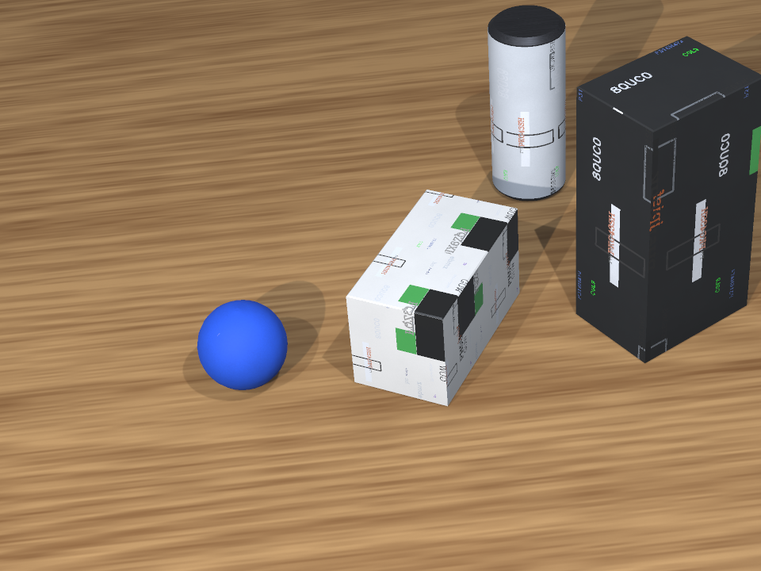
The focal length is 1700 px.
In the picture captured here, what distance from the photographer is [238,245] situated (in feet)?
3.95

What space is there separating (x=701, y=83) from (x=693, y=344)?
177mm

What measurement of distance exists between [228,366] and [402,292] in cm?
11.7

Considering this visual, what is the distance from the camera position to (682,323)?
1.08 metres

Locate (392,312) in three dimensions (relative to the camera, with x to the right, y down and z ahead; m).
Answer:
(0.007, 0.016, 1.027)

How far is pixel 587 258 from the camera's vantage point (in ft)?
3.54

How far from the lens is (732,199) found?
1.05 meters

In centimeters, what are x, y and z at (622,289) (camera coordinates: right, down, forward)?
(15.1, 0.2, 106.0)

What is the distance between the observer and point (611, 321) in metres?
1.09

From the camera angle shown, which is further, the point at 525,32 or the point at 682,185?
the point at 525,32

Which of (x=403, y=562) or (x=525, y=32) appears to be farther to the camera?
(x=525, y=32)

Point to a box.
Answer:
(434, 296)

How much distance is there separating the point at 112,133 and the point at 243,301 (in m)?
0.32

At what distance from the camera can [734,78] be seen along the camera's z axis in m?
1.01

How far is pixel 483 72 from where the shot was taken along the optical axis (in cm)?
136.9

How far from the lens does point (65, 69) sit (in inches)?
55.86

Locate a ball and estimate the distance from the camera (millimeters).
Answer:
(242, 345), 1043 millimeters

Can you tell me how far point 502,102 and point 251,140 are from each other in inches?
9.02
